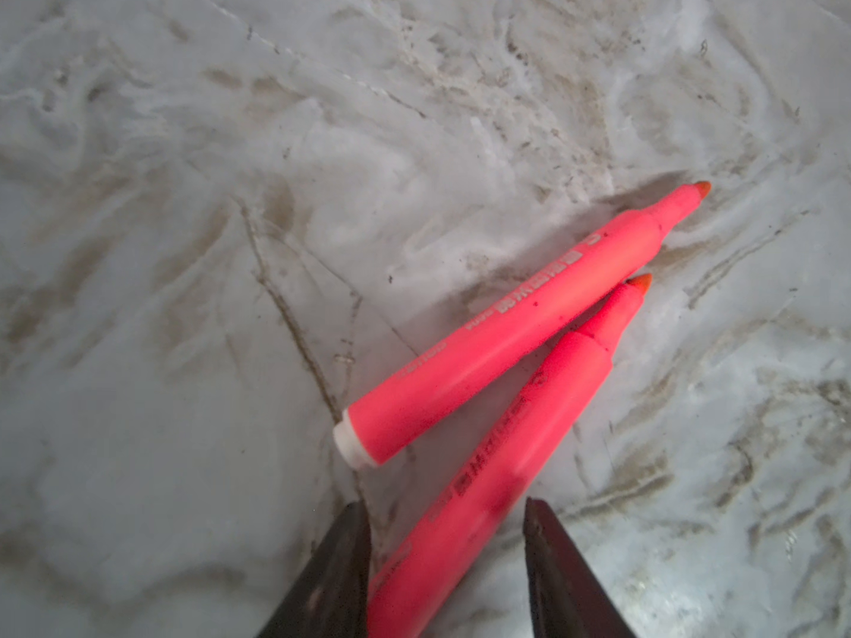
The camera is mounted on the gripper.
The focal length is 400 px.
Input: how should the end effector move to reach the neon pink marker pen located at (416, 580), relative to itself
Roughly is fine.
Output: left: 1 centimeter, then down: 0 centimeters, then back: 1 centimeter
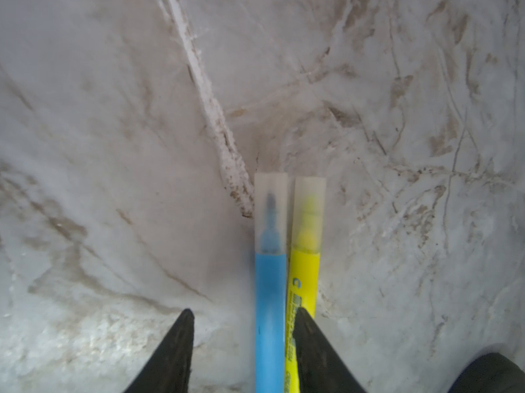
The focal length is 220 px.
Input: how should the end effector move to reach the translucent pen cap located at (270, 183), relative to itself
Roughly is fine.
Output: right: 1 centimeter, then up: 4 centimeters, then forward: 4 centimeters
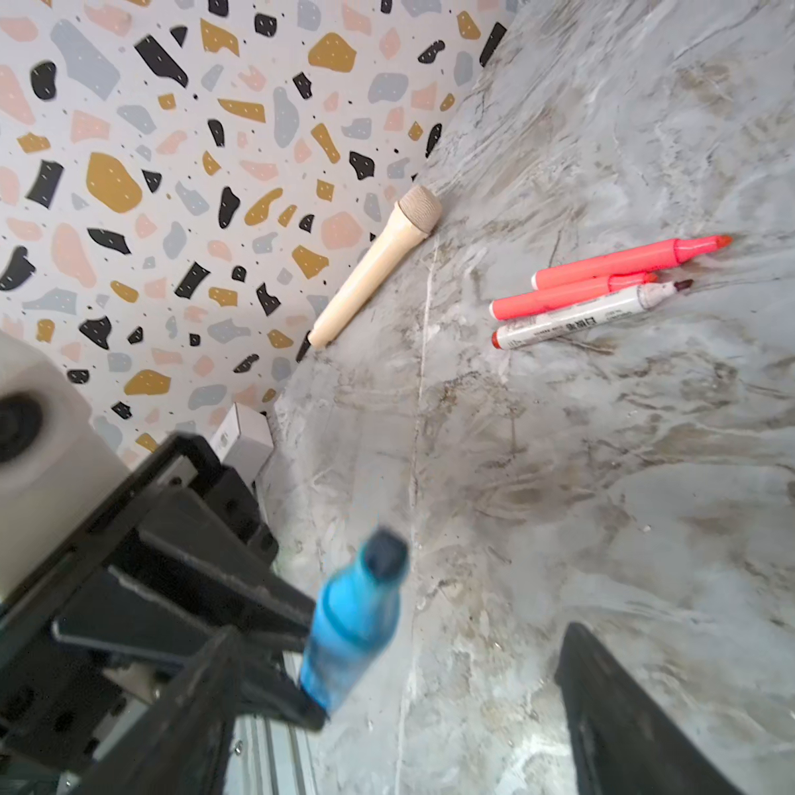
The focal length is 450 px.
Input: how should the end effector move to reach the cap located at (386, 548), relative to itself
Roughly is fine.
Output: left: 0 centimeters, then up: 4 centimeters, then back: 1 centimeter
